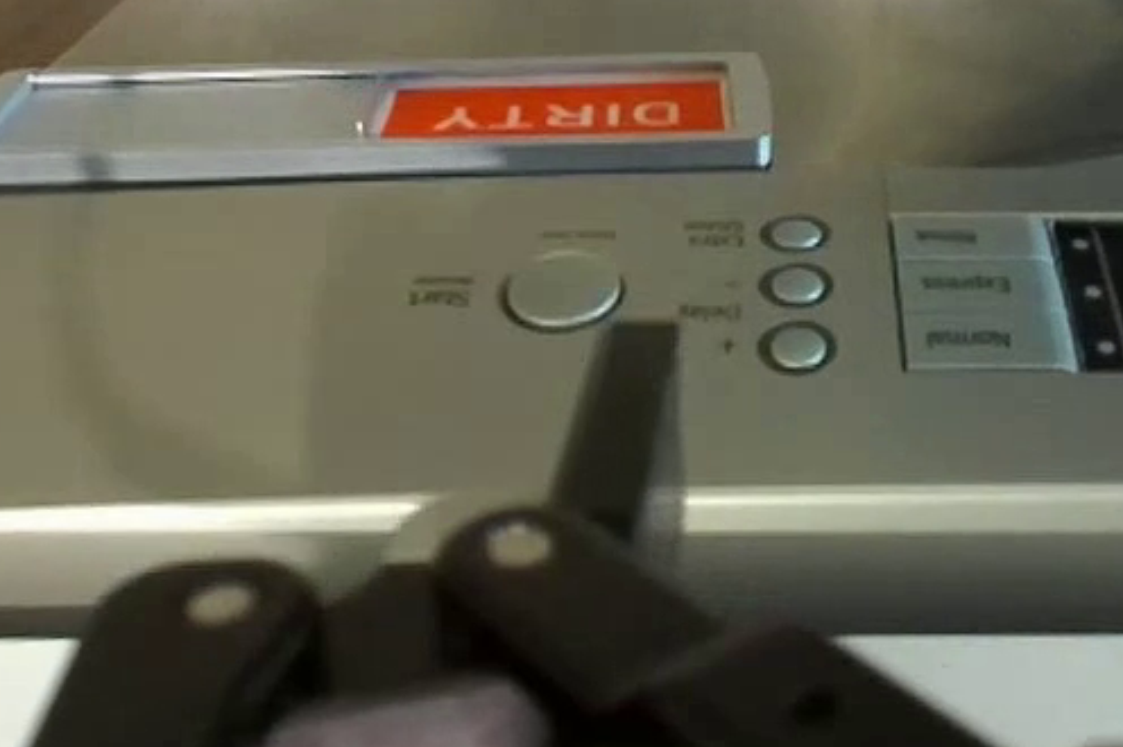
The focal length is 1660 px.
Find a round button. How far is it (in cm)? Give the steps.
Pixel: (560, 290)
Edges: (503, 297), (620, 285)
Size in the image = √((620 - 503)² + (297 - 285)²) = 118 px
Actual size ≈ 2.1 cm
Depth = focal length · actual size / size in the image = 1660 · 2.1 / 118 = 29.5 cm
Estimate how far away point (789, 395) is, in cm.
27.3
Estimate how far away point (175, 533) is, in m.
0.25
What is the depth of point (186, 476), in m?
0.26
